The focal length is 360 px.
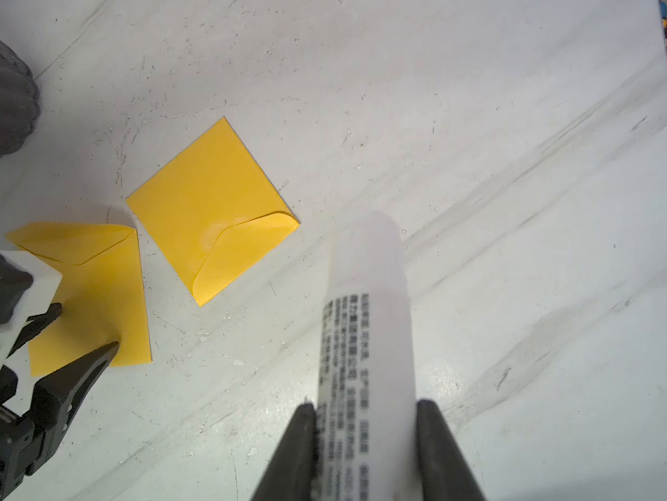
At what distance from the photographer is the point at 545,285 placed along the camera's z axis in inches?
11.54

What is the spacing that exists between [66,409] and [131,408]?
7.8cm

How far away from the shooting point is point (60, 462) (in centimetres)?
35.8

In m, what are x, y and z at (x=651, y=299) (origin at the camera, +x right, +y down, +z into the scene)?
(0.269, 0.038, 0.284)

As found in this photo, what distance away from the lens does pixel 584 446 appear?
30.2 centimetres

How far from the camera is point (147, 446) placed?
347mm

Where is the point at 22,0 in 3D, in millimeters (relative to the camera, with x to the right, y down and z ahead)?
(-272, -206, 322)

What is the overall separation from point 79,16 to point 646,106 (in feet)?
1.615

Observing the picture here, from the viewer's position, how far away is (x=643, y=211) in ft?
0.910

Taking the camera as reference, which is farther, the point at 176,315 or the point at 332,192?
the point at 176,315

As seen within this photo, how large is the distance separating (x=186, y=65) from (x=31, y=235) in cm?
19.7

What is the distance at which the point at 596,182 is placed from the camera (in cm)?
28.0

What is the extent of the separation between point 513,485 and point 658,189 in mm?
265

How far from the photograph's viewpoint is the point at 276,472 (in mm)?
75

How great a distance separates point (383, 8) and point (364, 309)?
11.23 inches

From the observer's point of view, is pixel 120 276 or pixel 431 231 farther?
pixel 120 276

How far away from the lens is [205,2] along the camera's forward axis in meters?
0.304

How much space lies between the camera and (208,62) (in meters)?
0.308

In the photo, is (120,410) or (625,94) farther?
(120,410)

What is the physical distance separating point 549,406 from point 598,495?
8.2cm

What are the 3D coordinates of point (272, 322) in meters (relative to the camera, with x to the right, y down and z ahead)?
(-0.051, 0.057, 0.324)
